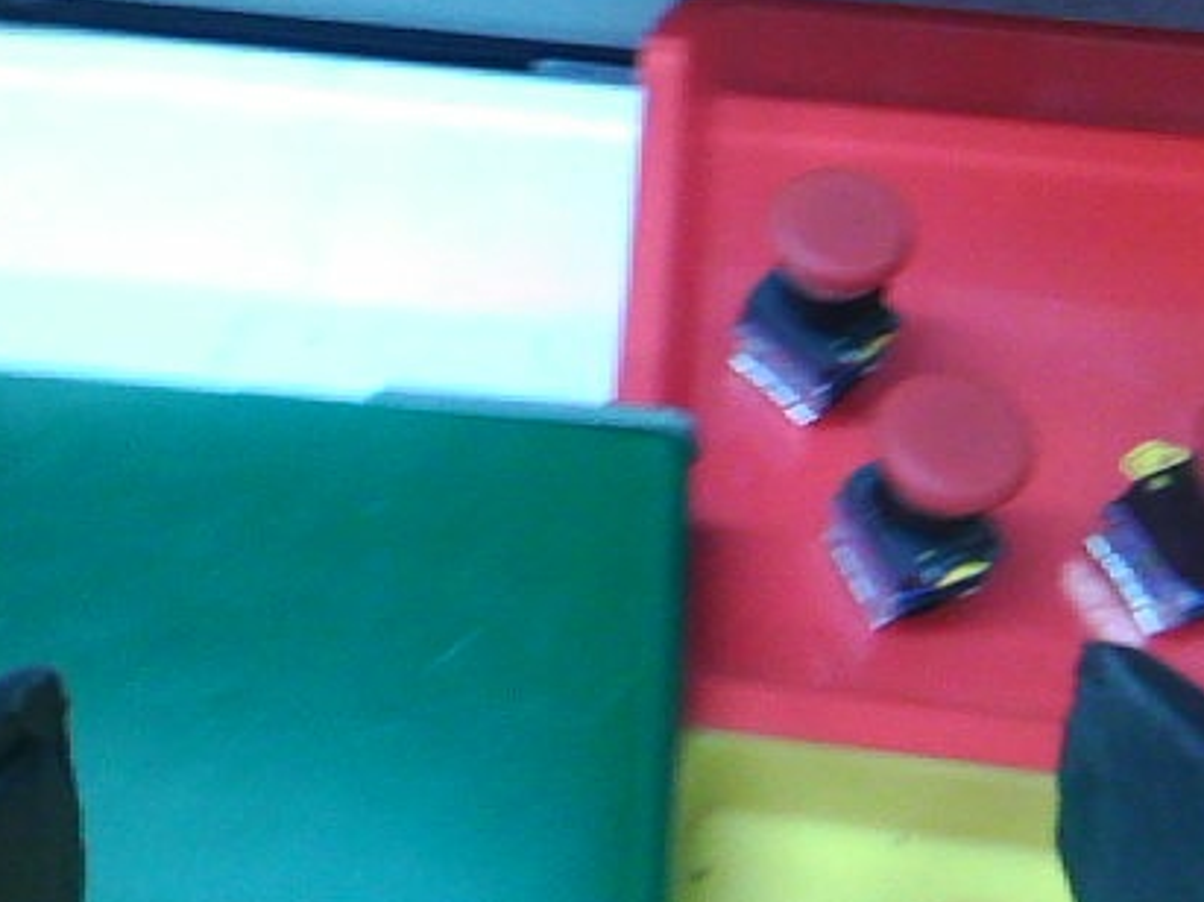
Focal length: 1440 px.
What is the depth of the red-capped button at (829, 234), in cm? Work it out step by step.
Real size: about 3.6 cm
Edge pixels: (771, 234), (912, 234)
Size in pixels = 912 - 771 = 141 px
Depth = focal length * real size / size in pixels = 1440 * 3.6 / 141 = 36.8 cm
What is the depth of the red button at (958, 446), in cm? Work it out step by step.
Real size: about 3.5 cm
Edge pixels: (877, 446), (1029, 446)
Size in pixels = 1029 - 877 = 152 px
Depth = focal length * real size / size in pixels = 1440 * 3.5 / 152 = 33.2 cm
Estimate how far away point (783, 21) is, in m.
0.464
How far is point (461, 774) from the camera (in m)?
0.307
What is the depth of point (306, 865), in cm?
29.7
